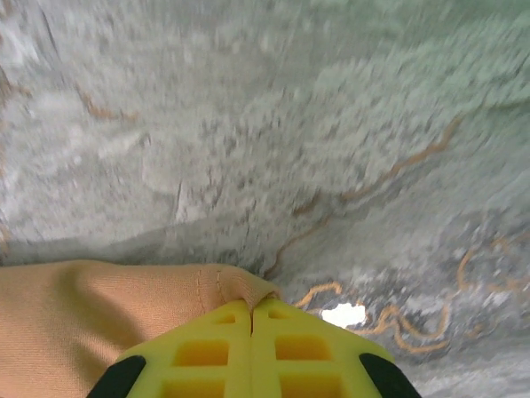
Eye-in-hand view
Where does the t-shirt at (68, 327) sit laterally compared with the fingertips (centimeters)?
5.6 centimeters left.
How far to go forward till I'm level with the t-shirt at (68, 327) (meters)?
0.008 meters.
